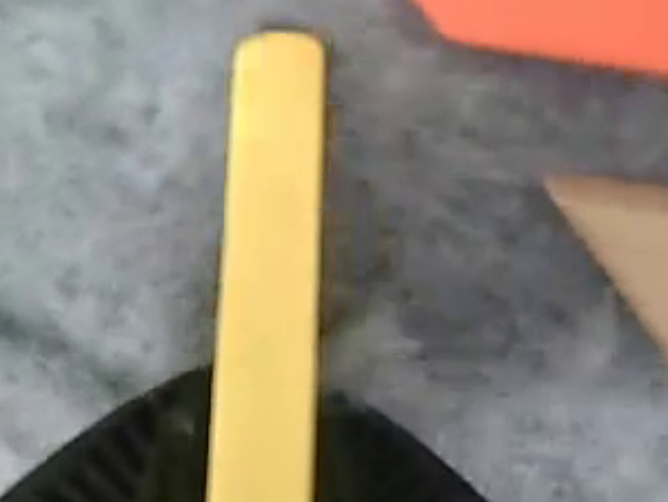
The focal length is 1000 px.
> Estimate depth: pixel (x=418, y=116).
10.4 cm or so.
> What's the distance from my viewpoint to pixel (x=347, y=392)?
12.0 cm from the camera.
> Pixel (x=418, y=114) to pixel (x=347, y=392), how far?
Estimated: 3.6 cm.
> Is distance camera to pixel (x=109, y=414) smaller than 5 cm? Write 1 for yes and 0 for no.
0
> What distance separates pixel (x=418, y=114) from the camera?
10.4 cm, roughly.
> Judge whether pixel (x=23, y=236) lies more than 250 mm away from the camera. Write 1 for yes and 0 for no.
0
